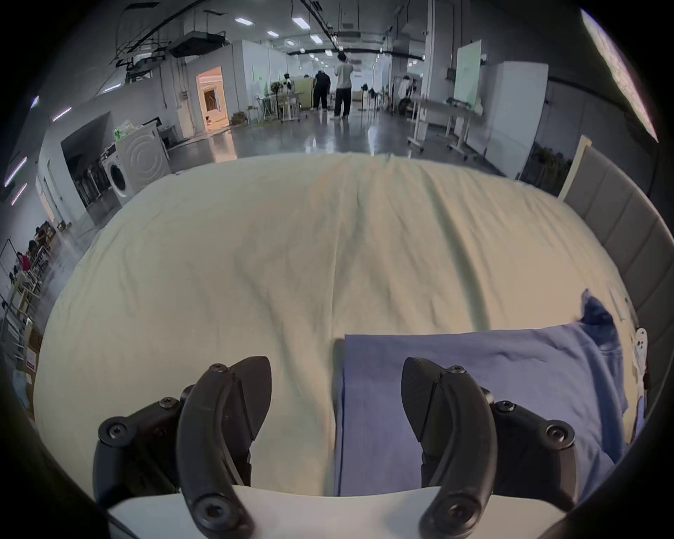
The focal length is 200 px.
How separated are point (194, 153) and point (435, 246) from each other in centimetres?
469.8

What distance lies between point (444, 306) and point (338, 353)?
0.121 metres

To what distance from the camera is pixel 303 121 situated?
369.0 centimetres

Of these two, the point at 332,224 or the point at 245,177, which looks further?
the point at 245,177

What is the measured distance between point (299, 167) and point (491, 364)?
0.522m

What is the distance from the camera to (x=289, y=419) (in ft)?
0.413

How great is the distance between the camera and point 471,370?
144 mm

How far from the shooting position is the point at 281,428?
0.121 metres

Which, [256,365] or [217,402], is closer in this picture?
[217,402]

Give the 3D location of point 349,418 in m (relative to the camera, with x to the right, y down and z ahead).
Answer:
(0.009, 0.114, 0.127)

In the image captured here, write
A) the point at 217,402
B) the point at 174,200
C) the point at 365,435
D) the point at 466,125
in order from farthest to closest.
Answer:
1. the point at 466,125
2. the point at 174,200
3. the point at 365,435
4. the point at 217,402

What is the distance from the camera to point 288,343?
0.170 m

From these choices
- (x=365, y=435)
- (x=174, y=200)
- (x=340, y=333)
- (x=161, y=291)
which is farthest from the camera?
(x=174, y=200)

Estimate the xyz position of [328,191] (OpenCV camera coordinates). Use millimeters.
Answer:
(-16, -147, 353)

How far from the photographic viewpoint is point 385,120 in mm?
3759

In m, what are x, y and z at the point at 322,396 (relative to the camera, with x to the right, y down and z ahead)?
(-0.012, 0.101, 0.139)

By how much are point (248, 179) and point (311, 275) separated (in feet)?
1.150

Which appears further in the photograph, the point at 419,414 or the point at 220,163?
the point at 220,163

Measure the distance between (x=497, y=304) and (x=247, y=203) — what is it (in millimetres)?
425

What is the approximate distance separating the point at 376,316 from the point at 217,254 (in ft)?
0.733

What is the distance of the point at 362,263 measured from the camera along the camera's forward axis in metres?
0.233

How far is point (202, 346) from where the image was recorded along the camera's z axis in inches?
6.40

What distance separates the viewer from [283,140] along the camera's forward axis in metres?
2.611
